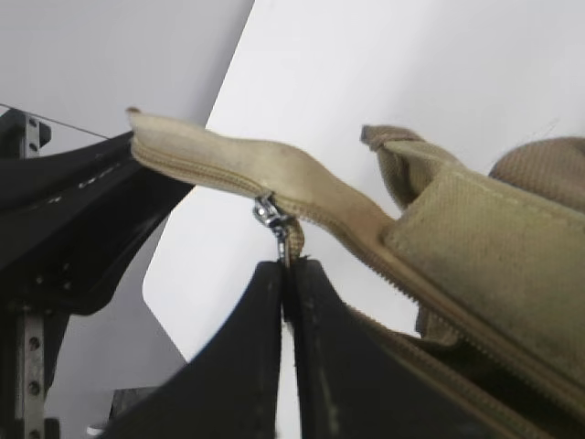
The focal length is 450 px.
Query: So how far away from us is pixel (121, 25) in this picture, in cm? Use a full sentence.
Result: The depth of pixel (121, 25) is 66 cm.
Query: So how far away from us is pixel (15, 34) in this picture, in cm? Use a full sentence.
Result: The depth of pixel (15, 34) is 61 cm.
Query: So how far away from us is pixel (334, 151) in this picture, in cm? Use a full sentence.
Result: The depth of pixel (334, 151) is 45 cm.
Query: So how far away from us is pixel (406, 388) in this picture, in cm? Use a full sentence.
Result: The depth of pixel (406, 388) is 7 cm.
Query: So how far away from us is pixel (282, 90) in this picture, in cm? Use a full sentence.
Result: The depth of pixel (282, 90) is 52 cm.
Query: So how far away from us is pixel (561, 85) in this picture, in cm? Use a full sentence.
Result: The depth of pixel (561, 85) is 29 cm.
